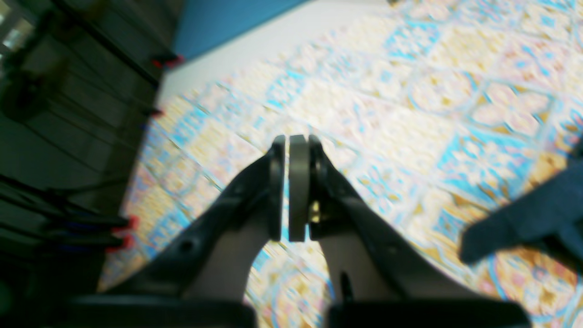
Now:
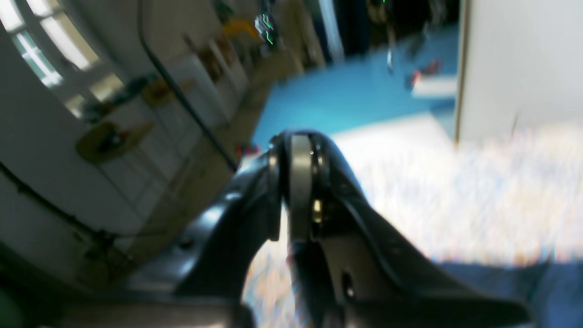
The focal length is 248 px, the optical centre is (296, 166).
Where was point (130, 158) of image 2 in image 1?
[57, 108]
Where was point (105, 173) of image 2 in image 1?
[33, 129]
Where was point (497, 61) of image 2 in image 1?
out of view
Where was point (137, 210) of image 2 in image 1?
[88, 164]
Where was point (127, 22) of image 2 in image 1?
out of view
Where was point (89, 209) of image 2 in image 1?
[29, 170]
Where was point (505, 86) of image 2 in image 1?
out of view
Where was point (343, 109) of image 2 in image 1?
out of view
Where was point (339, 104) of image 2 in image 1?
out of view
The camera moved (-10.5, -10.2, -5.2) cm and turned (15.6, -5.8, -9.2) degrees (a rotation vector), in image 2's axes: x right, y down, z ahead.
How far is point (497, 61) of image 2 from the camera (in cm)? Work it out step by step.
Match in image 1: out of view, so can't triangulate
Depth by eye ≈ 47.0 cm
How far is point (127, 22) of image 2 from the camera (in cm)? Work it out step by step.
Match in image 1: out of view, so can't triangulate
Depth by eye ≈ 253.3 cm
